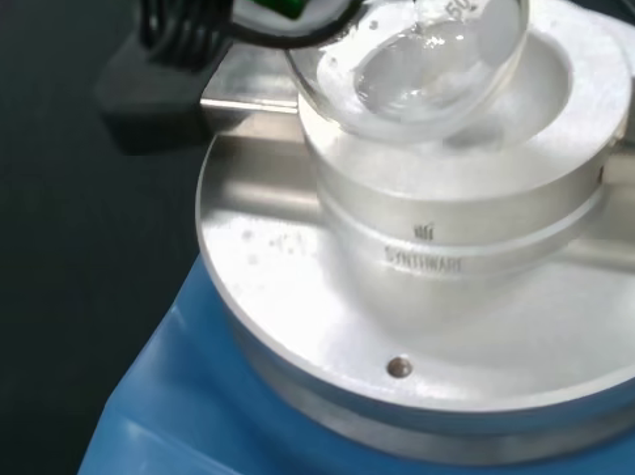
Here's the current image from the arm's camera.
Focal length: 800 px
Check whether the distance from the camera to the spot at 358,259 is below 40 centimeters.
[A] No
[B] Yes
[B]
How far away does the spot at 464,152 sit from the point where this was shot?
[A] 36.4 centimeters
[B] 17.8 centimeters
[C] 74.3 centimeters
[B]
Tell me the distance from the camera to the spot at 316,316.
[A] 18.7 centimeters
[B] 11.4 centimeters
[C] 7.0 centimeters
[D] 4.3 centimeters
[A]
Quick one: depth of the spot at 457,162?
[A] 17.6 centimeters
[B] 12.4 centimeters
[A]
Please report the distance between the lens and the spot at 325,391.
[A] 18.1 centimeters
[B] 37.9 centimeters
[A]
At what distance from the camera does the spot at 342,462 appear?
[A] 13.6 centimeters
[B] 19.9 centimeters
[B]
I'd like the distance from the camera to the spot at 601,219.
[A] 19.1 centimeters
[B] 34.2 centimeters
[A]
